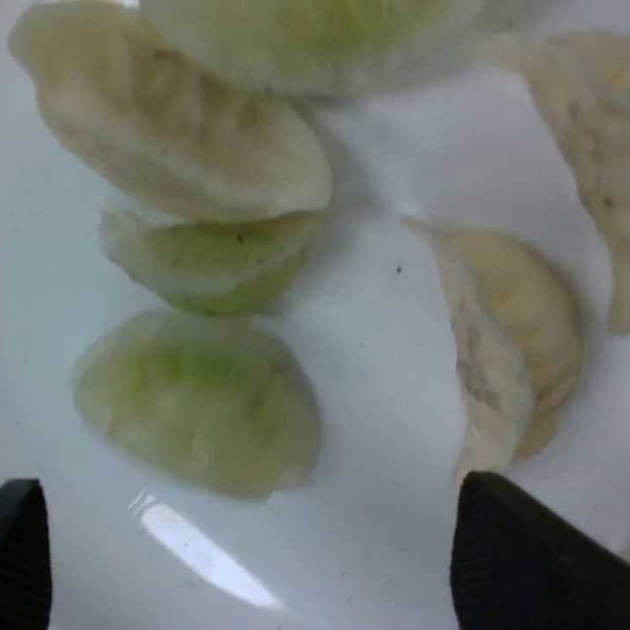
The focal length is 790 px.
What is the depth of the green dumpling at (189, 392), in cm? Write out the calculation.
Real span ~ 6.0 cm
Endpoints: (82, 356), (321, 436)
Span in the image = sqrt((321 - 82)**2 + (436 - 356)**2) = 252 px
Depth = focal length * real span / span in the image = 790 * 6.0 / 252 = 18.8 cm
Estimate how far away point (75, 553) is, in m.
0.21
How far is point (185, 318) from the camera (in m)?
0.18
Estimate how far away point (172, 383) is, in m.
0.18
